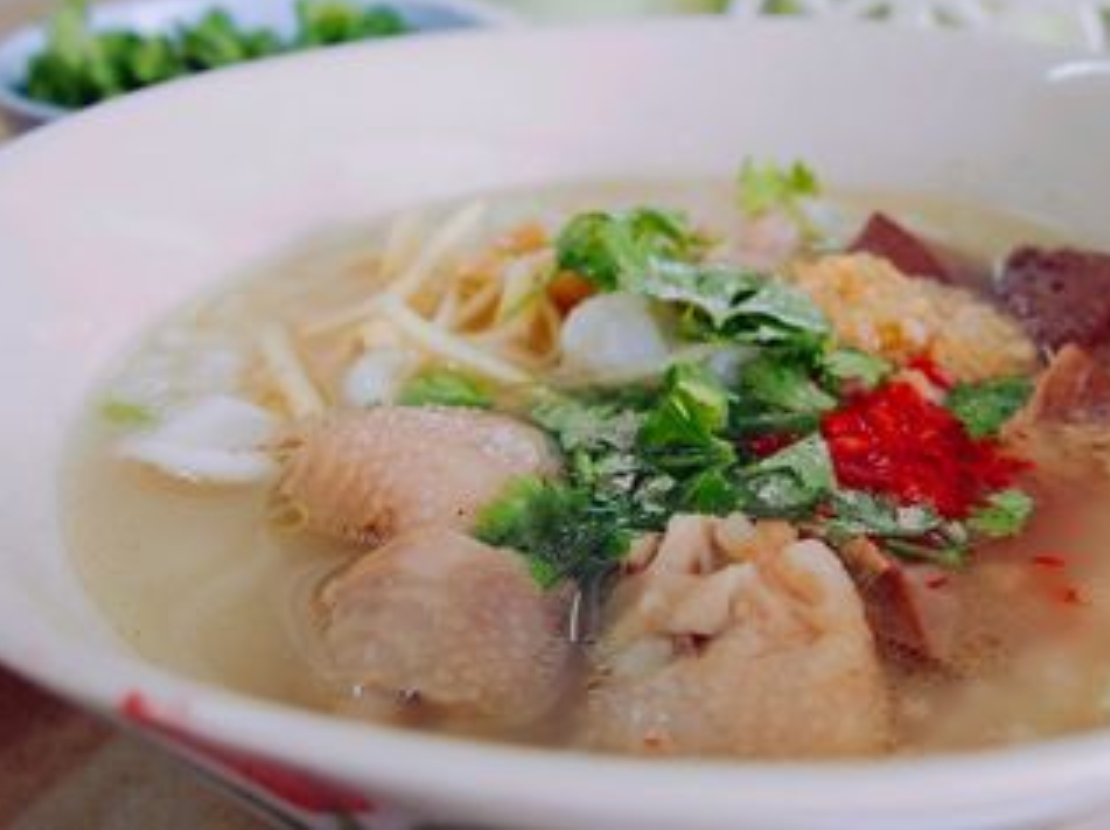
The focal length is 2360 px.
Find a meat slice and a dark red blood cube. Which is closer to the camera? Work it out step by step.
Meat slice: at (737, 649), depth ≈ 27.5 cm
Dark red blood cube: at (1083, 295), depth ≈ 34.4 cm
Depths: 27.5 < 34.4
Closer: meat slice
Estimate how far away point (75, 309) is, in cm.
32.4
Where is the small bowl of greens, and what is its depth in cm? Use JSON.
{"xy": [194, 36], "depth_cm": 45.6}
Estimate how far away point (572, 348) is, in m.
0.334
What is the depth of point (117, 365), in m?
0.329
